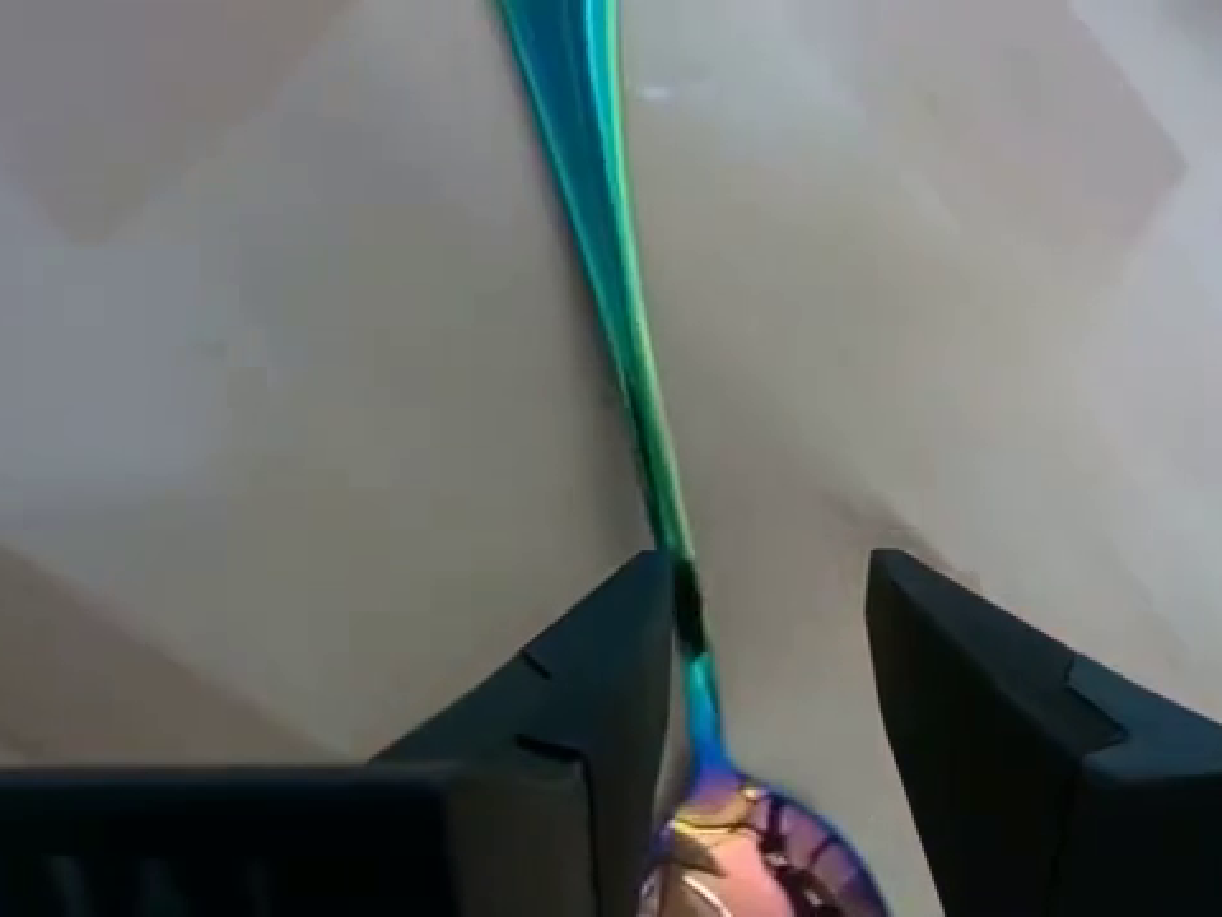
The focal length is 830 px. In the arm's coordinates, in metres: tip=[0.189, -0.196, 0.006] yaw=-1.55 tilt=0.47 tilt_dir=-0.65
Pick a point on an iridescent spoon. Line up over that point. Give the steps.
Iridescent spoon: at (642, 444)
Spot straight below the gripper: (741, 576)
Gap right in the image ≈ -0.017 m
Gap up in the image ≈ 0.019 m
Image right, in the arm's axes = (cos(yaw), sin(yaw)) = (cos(-1.55), sin(-1.55)) = (0.021, -1.000)
Image up, in the arm's axes = (-sin(yaw), cos(yaw)) = (1.000, 0.021)
Move = gap right · image right + gap up · image up = -0.017 · (0.021, -1.000) + 0.019 · (1.000, 0.021) = (0.019, 0.017) m
Target = tip + move = (0.189, -0.196) + (0.019, 0.017) = (0.208, -0.179) m
Length of the move = √(0.019² + 0.017²) = 0.025 m
Lined up to begin with (within 0.02 m)? 0.025 ≥ 0.02, so no
